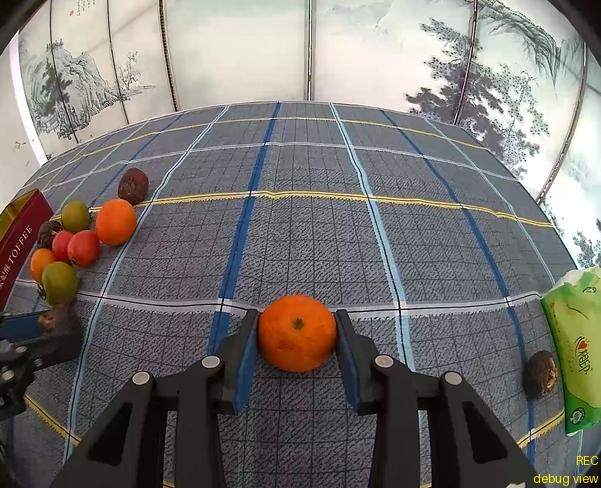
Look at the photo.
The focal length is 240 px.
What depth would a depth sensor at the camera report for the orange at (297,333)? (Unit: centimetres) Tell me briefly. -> The camera is 9.4 cm from the orange at (297,333).
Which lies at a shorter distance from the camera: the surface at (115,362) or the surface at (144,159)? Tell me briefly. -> The surface at (115,362), it seems.
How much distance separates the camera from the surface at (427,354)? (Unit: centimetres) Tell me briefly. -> It's 10.9 cm away.
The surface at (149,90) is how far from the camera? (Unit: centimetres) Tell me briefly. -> Roughly 68.6 cm from the viewpoint.
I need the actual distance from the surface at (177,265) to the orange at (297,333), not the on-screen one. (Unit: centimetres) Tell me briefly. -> Around 10.2 cm, point to point.
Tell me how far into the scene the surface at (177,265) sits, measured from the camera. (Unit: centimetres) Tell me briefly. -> Roughly 14.9 cm from the viewpoint.
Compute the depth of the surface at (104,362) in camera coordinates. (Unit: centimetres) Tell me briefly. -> That's 9.7 cm.
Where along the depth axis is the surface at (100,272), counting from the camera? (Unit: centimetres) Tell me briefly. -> It's 14.2 cm away.
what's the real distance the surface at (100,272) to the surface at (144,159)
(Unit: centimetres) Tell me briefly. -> Somewhere around 20.3 cm.
